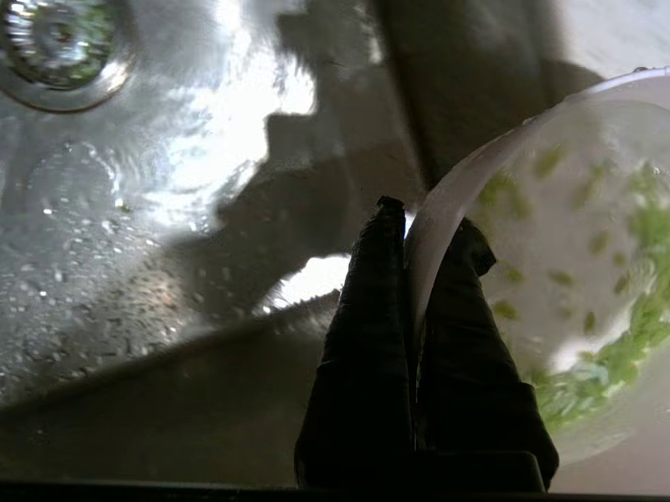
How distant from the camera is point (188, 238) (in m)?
0.398

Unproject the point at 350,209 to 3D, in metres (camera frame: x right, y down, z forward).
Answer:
(0.014, -0.036, 0.395)

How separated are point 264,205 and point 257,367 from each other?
0.151 m

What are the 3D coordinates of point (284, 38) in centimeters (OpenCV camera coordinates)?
(-3.9, -16.7, 36.2)

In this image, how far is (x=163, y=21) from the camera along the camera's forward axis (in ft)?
1.166

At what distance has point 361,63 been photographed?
0.367m

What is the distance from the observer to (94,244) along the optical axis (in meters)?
0.396

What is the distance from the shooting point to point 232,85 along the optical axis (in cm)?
36.9

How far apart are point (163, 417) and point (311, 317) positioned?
164 millimetres

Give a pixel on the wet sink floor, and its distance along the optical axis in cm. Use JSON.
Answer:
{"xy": [243, 133], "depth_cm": 37.9}

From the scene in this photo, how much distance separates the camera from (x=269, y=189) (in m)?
0.391

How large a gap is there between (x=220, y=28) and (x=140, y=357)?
287 millimetres

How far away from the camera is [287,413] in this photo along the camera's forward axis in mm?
431

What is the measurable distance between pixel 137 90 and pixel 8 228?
156 mm

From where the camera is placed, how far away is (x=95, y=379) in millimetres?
421
